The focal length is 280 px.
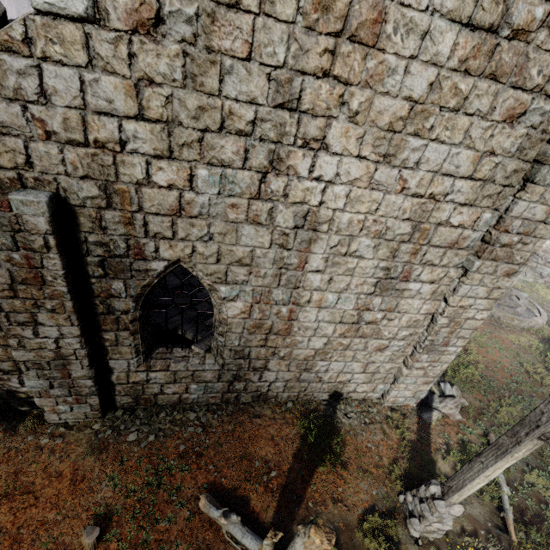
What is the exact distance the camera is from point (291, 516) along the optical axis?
6.14m

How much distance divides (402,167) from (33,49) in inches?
216

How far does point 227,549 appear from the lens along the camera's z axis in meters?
5.55

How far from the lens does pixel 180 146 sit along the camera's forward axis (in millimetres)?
4195

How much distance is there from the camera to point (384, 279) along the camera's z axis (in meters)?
6.29

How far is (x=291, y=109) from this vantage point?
4.13m

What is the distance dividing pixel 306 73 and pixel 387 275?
4.25 m

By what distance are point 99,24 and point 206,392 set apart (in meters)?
7.72

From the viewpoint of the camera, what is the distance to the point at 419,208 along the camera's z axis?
5.39 meters

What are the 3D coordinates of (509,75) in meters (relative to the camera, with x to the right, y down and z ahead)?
(3.60, -3.07, 4.23)

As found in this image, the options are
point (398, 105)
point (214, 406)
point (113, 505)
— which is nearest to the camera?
point (398, 105)

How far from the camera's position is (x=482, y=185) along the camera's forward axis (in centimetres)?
527

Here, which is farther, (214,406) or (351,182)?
(214,406)

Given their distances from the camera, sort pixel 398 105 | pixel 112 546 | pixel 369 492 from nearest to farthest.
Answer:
pixel 398 105 < pixel 112 546 < pixel 369 492

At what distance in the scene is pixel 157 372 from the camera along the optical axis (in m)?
7.03

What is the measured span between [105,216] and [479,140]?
257 inches

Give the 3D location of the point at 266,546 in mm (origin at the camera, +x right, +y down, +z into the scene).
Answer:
(-117, 3874, 3930)

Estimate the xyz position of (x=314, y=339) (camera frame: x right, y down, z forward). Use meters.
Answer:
(1.04, 1.68, 7.13)

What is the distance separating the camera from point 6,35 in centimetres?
325

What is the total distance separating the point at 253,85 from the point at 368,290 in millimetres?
4681

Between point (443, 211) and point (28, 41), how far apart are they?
22.6 feet

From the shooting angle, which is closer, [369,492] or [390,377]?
[369,492]

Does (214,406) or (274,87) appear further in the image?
(214,406)
